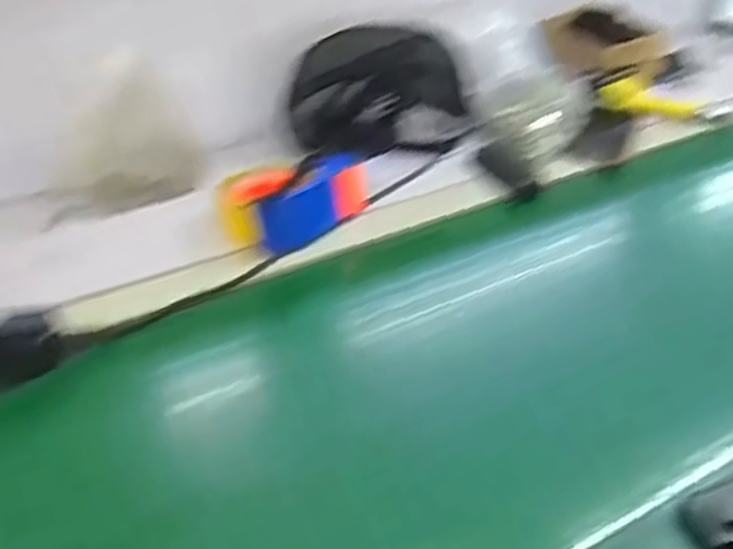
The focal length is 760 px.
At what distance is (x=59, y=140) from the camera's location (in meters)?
0.774

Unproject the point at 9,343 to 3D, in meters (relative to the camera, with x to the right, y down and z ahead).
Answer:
(-0.300, 0.058, 0.639)

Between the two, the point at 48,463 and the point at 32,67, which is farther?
the point at 48,463

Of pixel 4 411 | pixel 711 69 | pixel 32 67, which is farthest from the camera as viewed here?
pixel 711 69

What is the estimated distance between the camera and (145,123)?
34.19 inches

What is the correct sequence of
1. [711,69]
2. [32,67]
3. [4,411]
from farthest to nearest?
[711,69] → [4,411] → [32,67]

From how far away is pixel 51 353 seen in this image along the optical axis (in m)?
0.677

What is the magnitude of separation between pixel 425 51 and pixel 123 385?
61.3cm

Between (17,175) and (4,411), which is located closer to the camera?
(17,175)

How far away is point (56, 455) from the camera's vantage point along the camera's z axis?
101.5cm

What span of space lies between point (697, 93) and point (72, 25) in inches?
45.59

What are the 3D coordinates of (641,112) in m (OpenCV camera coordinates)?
(0.400, -0.236, 1.103)

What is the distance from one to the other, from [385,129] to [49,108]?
0.450 metres

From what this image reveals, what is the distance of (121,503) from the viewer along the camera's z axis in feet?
3.455

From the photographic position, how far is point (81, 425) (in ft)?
3.384

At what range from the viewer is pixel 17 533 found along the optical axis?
0.977m

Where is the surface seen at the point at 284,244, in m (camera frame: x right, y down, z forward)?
(-0.085, -0.031, 0.784)

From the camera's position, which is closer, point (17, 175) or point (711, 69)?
point (17, 175)

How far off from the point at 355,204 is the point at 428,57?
271 millimetres

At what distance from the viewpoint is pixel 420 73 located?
1.022 metres

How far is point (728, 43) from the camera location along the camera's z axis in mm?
1389

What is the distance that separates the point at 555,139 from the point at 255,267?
0.444 metres

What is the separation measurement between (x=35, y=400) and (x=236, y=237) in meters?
0.418
